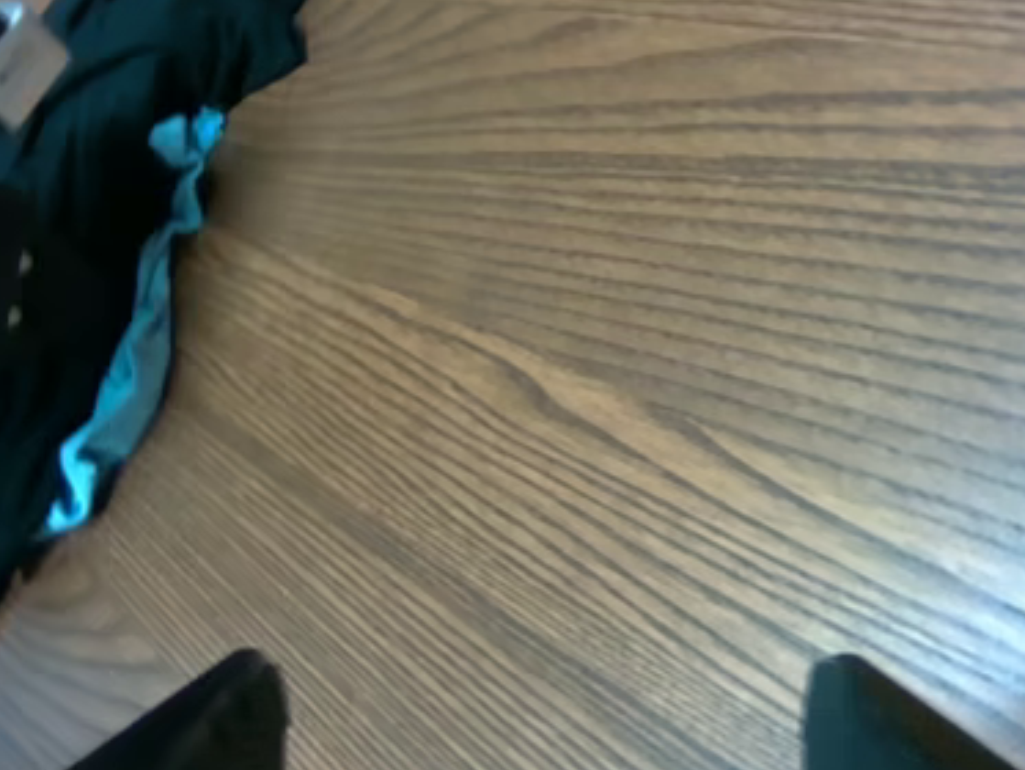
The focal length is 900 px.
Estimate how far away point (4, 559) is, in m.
0.405
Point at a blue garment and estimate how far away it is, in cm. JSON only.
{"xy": [100, 446], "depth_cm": 38.4}
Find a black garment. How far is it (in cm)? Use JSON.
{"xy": [174, 9], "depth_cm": 40.6}
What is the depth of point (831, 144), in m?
0.252
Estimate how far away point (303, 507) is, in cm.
32.2
